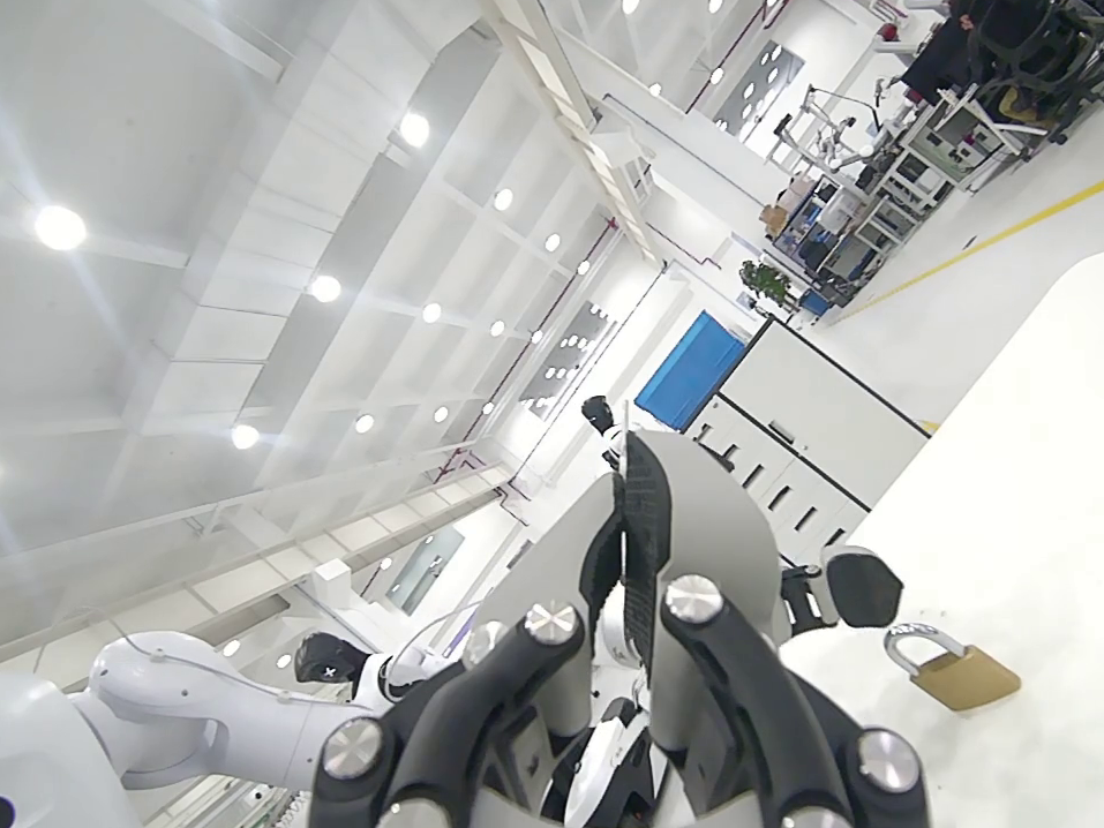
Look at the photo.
Length of the brass padlock? Answer: Looks like 2.5 inches.
